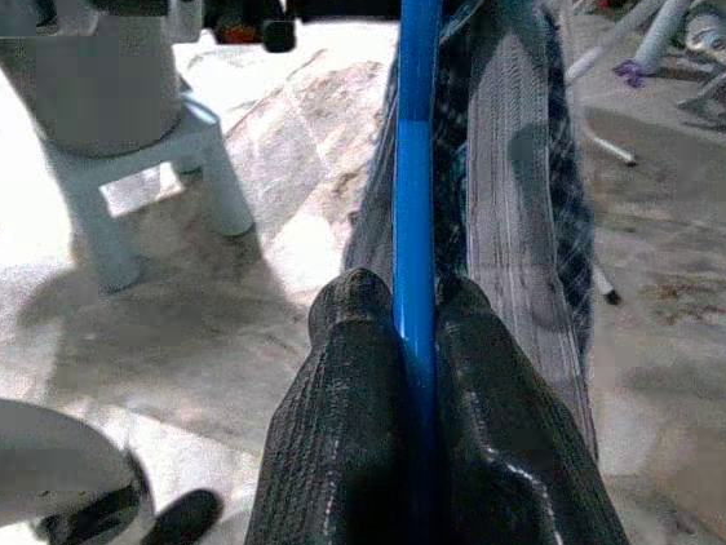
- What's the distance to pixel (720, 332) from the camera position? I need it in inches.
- Somewhere near 38.1 in.
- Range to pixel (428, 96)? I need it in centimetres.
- Approximately 10.0 cm.
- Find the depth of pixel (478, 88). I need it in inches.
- Close to 5.8 in.
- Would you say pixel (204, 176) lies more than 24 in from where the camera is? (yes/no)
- yes
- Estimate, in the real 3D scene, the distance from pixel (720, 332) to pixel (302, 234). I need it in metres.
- About 0.822 m, straight-line.
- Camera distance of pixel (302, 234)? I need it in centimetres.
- Its depth is about 108.2 cm.
